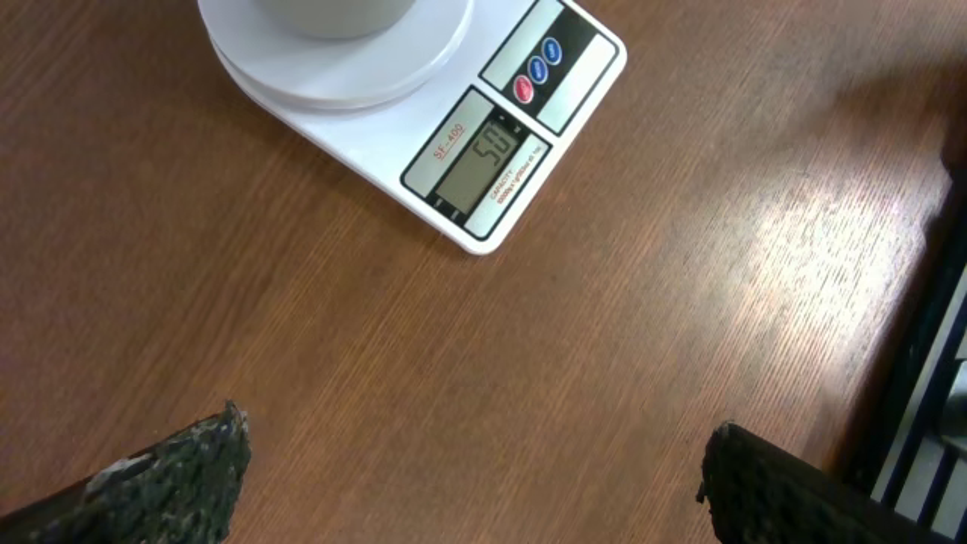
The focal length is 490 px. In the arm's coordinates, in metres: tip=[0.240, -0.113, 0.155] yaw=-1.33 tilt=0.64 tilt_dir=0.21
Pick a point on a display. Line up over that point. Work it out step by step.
Display: pixel (491, 150)
Going straight down, the gripper lands at: (473, 392)
Offset right in the image ≈ 0.008 m
Offset up in the image ≈ 0.129 m
Image right, in the arm's axes = (cos(yaw), sin(yaw)) = (cos(-1.33), sin(-1.33)) = (0.238, -0.971)
Image up, in the arm's axes = (-sin(yaw), cos(yaw)) = (0.971, 0.238)
Move = offset right · image right + offset up · image up = 0.008 · (0.238, -0.971) + 0.129 · (0.971, 0.238) = (0.127, 0.023) m
New position = tip + move = (0.240, -0.113) + (0.127, 0.023) = (0.367, -0.090) m
Distance to move = √(0.127² + 0.023²) = 0.129 m
Lined up before moving (within 0.02 m)? 0.129 ≥ 0.02, so no
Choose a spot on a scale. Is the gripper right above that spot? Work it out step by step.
Scale: pixel (447, 103)
Going straight down, the gripper lands at: (473, 392)
Offset right in the image ≈ -0.016 m
Offset up in the image ≈ 0.152 m
Image right, in the arm's axes = (cos(yaw), sin(yaw)) = (cos(-1.33), sin(-1.33)) = (0.238, -0.971)
Image up, in the arm's axes = (-sin(yaw), cos(yaw)) = (0.971, 0.238)
Move = offset right · image right + offset up · image up = -0.016 · (0.238, -0.971) + 0.152 · (0.971, 0.238) = (0.144, 0.052) m
New position = tip + move = (0.240, -0.113) + (0.144, 0.052) = (0.384, -0.061) m
Distance to move = √(0.144² + 0.052²) = 0.153 m
Lined up (within 0.02 m)? 0.153 ≥ 0.02, so no
